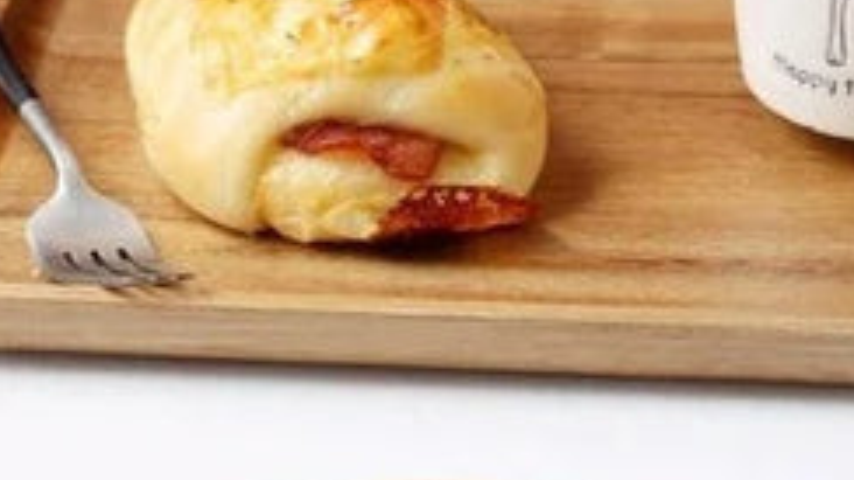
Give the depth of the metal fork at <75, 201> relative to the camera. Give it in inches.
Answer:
34.5 in
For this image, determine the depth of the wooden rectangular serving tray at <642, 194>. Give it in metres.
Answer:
0.895 m
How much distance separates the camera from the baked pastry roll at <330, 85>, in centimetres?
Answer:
86.8 cm
